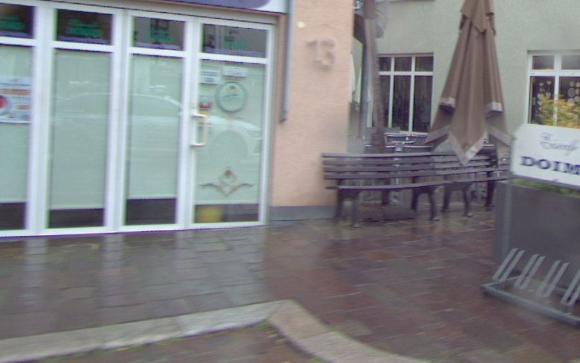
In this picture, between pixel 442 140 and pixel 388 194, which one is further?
pixel 442 140

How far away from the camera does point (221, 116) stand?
7.27 metres

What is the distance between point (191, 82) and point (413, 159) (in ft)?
10.4

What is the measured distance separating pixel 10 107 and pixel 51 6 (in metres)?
1.00

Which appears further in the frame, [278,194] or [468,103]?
[468,103]

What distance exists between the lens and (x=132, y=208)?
24.1 ft

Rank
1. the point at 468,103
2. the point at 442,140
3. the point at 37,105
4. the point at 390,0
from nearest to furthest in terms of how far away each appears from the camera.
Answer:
the point at 37,105 → the point at 468,103 → the point at 442,140 → the point at 390,0

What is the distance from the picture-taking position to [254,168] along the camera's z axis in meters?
7.41

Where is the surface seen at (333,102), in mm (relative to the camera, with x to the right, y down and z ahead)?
(505, -877, 7366)

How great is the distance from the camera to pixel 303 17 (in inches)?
281

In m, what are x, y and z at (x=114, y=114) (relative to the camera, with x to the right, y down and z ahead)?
(-1.75, -0.67, 6.87)

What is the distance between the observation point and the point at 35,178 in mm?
6761

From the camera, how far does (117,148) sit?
22.7ft

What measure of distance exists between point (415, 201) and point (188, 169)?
9.53 ft

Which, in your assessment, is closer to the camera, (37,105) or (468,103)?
(37,105)

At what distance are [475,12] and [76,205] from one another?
524cm

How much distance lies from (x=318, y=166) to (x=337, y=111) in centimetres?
65

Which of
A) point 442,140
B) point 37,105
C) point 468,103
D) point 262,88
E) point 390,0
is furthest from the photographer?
point 390,0

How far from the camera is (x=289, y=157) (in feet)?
24.0

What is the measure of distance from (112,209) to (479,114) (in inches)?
181

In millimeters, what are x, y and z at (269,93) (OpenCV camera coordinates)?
(-215, -957, 7223)

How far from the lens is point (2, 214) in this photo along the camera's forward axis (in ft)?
22.6

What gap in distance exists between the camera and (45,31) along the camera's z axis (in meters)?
6.55
